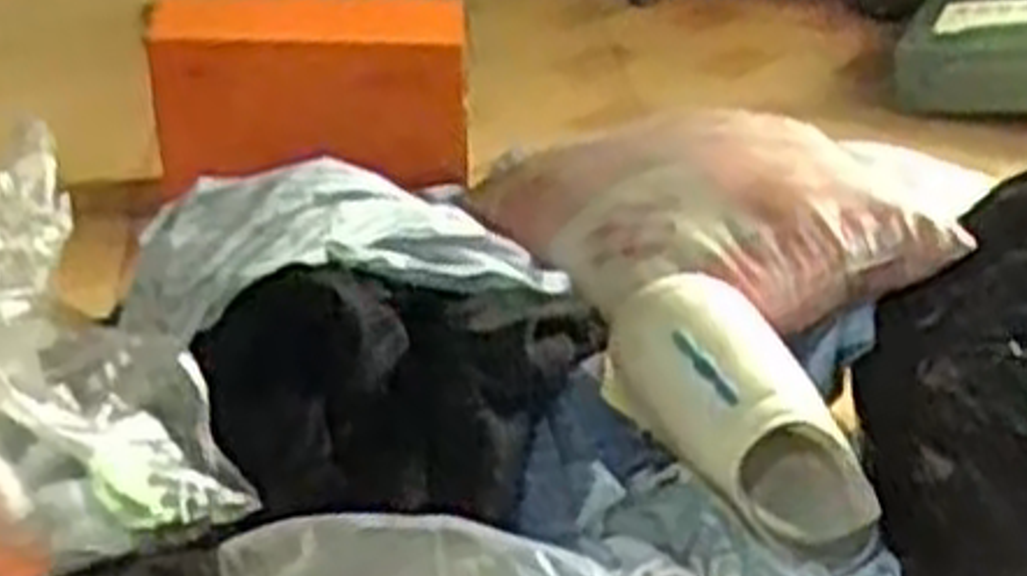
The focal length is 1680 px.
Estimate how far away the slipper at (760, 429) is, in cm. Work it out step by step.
Edges: (622, 301), (875, 524)
Real span across the line of sight: about 24.8 cm
Span in pixels = sqrt((875 - 622)^2 + (524 - 301)^2) = 337 px
Distance = focal length * real span / span in pixels = 1680 * 24.8 / 337 = 123.6 cm
